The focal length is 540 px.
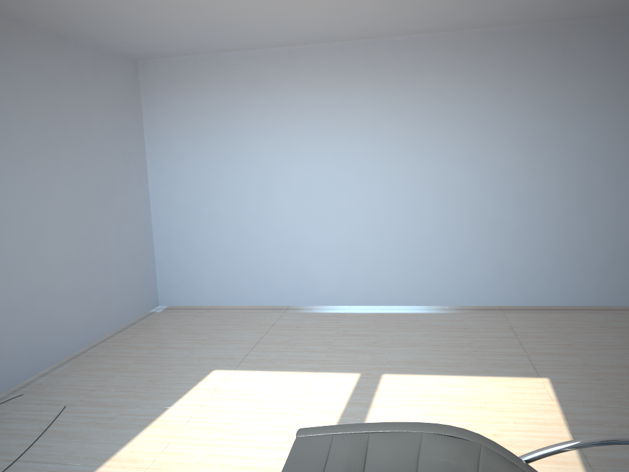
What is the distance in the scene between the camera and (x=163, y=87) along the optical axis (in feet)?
20.5

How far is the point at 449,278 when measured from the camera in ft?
19.5

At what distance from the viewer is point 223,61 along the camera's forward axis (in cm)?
608

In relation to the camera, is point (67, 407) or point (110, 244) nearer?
point (67, 407)

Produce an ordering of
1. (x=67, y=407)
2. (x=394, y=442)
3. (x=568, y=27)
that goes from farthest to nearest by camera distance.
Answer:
(x=568, y=27), (x=67, y=407), (x=394, y=442)

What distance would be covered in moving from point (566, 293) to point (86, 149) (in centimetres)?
508

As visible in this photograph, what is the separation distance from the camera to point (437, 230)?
5902 millimetres

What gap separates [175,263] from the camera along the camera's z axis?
21.4ft

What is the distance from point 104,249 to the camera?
5514mm

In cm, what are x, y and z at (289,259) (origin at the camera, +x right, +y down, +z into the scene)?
(-29, 26, 625)

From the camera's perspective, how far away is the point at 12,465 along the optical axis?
124 inches

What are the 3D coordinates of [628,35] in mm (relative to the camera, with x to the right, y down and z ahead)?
(3065, -1951, 5315)

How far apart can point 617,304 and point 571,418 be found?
9.12 ft

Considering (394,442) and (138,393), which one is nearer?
(394,442)

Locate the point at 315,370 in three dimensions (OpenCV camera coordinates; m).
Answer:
(0.01, 1.09, 4.38)

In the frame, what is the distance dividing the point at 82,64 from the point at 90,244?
173 cm

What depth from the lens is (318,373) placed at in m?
4.31

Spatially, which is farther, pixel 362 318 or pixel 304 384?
pixel 362 318

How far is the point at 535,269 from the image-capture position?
5.76 metres

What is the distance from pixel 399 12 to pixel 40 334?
4138 mm

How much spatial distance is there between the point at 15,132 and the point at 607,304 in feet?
19.0

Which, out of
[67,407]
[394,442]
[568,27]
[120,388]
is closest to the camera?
[394,442]

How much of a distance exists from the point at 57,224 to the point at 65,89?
124 centimetres
